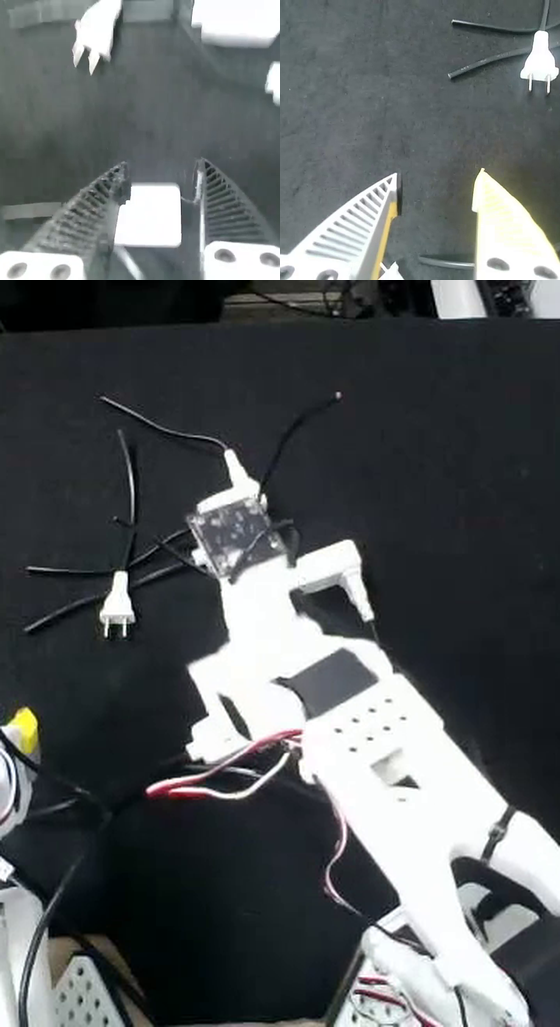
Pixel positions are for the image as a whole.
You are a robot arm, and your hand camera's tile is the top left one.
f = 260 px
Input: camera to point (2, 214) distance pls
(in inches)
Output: Close to 7.8 inches.
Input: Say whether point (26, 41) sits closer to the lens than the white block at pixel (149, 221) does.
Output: no
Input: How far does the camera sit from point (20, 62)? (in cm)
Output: Estimated at 20.3 centimeters.
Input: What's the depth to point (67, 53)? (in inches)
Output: About 7.8 inches from the camera.
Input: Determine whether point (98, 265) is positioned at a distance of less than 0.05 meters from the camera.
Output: no
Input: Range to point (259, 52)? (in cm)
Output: Estimated at 18.1 centimeters.
